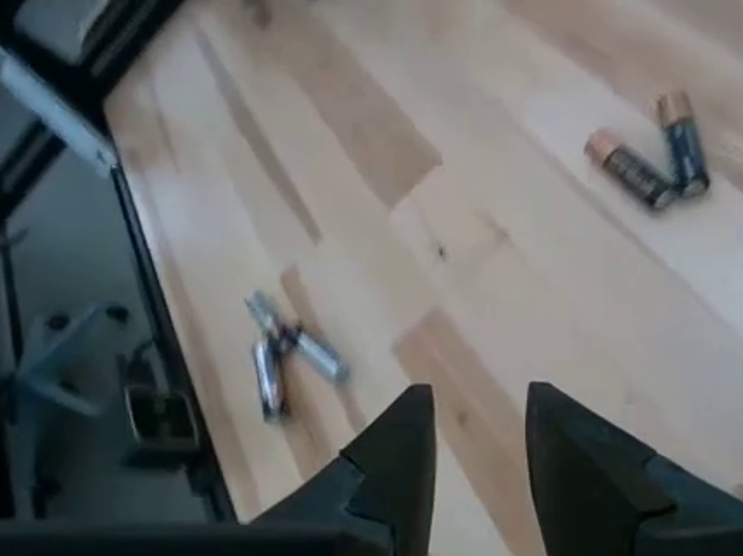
(1) In this image, is the black-and-silver battery at x=674, y=102 less than 40 centimetres from the tips of the fingers?
Solution: yes
